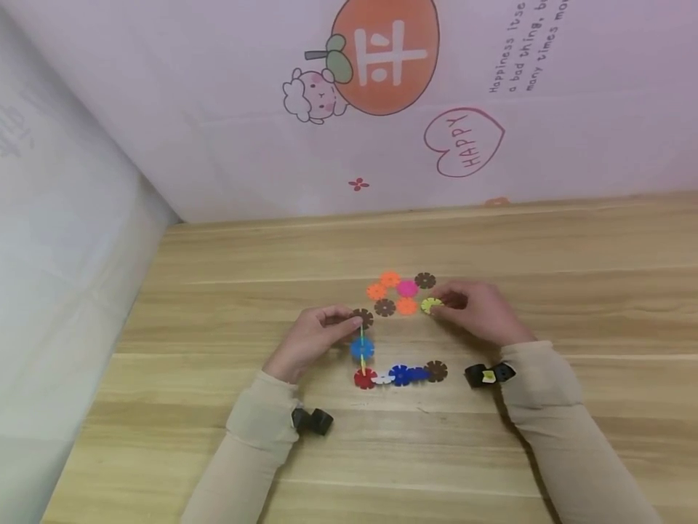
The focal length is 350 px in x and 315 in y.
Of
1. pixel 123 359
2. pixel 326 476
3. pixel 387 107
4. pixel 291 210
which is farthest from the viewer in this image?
pixel 291 210

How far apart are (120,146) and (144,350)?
36.6 centimetres

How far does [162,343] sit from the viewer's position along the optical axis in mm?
535

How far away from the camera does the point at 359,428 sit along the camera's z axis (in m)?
0.445

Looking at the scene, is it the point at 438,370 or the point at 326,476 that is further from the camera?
the point at 438,370

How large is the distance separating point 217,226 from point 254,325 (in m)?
0.271

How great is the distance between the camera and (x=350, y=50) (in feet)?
1.324

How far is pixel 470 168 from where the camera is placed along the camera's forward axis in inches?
22.39

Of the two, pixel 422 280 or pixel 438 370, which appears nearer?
pixel 438 370

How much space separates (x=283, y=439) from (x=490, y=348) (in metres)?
0.300

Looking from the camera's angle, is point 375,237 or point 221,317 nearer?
point 221,317

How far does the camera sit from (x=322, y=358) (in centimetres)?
50.1

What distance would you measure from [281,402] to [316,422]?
0.195ft

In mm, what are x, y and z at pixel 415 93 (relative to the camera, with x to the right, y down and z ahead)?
(84, -241, 450)

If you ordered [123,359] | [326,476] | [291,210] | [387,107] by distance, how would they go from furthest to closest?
[291,210] → [123,359] → [387,107] → [326,476]

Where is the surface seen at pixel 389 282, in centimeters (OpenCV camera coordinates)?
(6.5, 3.7, 56.9)

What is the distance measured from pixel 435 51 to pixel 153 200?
559mm

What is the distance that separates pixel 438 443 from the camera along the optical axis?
431 mm

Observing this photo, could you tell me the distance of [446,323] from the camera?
504 mm

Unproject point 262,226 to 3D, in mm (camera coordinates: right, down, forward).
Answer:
(-171, -77, 668)

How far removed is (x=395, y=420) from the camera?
44.8 cm

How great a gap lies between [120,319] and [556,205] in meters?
0.776

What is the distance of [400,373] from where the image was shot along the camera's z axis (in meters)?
0.471
